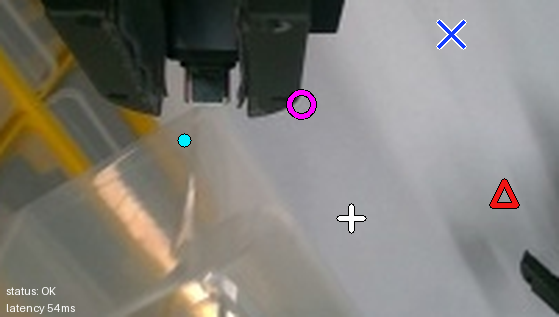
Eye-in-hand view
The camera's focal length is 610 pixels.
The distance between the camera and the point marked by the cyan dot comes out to seventeen centimetres.
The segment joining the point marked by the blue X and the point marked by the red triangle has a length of thirteen centimetres.
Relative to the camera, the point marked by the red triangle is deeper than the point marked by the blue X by six centimetres.
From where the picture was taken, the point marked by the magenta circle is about forty centimetres away.
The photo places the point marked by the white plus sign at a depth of forty-five centimetres.
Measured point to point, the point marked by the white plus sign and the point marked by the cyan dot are thirty centimetres apart.
